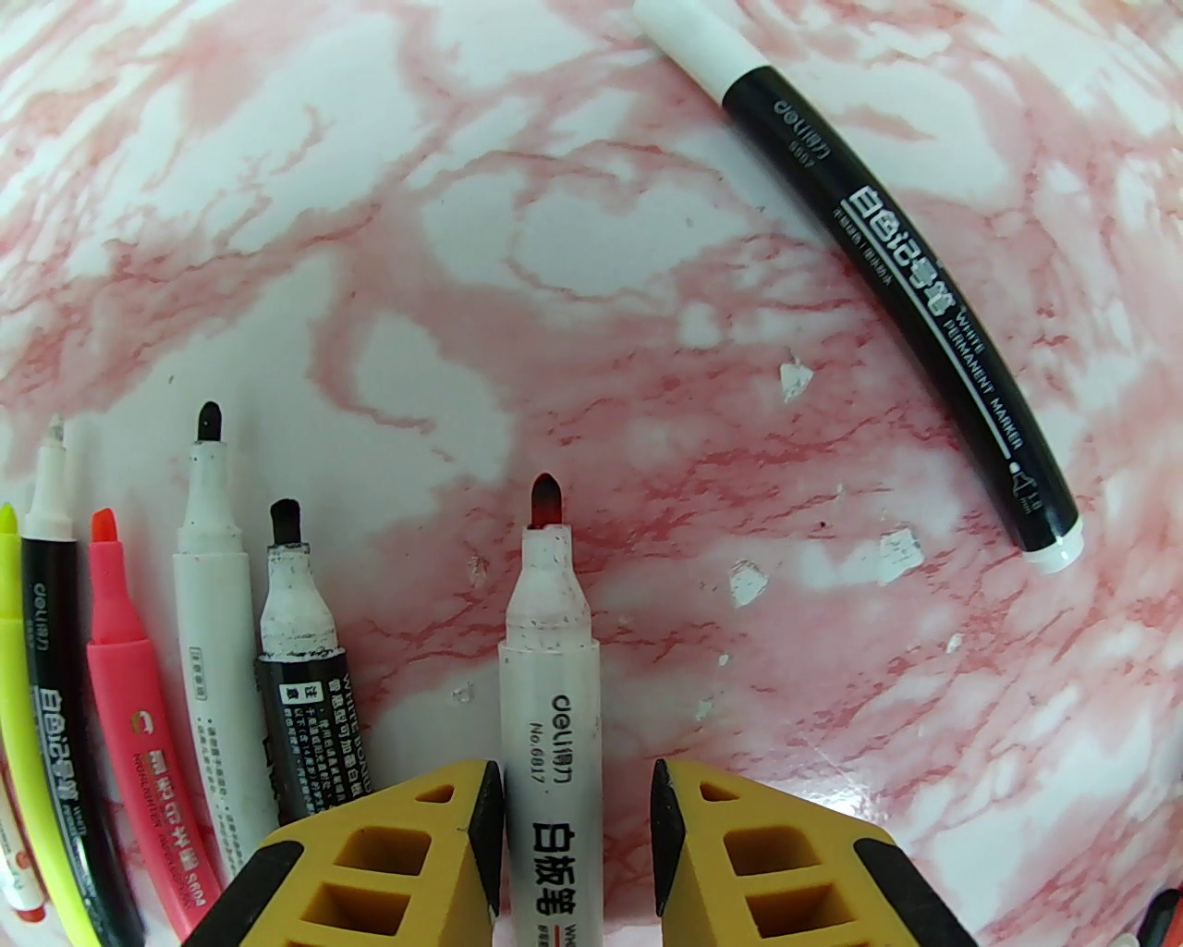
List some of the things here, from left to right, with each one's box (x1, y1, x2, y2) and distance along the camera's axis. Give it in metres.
- pink highlighter: [87, 509, 221, 940]; 0.089 m
- white whiteboard marker: [174, 402, 278, 883]; 0.091 m
- black permanent marker: [256, 498, 372, 824]; 0.088 m
- white whiteboard marker: [499, 474, 604, 947]; 0.089 m
- black permanent marker: [633, 0, 1083, 572]; 0.090 m
- white paint chip: [729, 560, 769, 609]; 0.102 m
- white paint chip: [779, 361, 814, 403]; 0.105 m
- white paint chip: [878, 528, 924, 584]; 0.102 m

